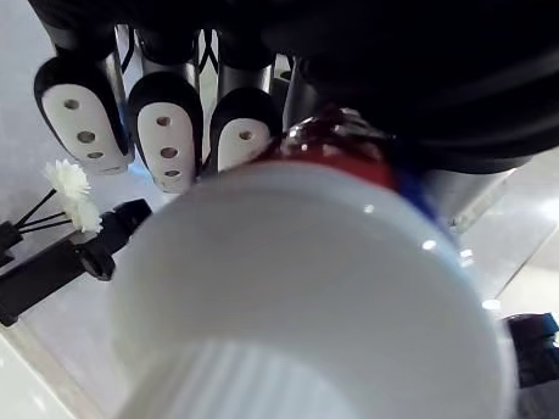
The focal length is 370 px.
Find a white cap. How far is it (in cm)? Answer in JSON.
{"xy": [314, 353], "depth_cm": 4.7}
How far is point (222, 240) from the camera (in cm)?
5.3
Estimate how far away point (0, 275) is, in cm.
33.9
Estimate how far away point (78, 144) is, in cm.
11.0
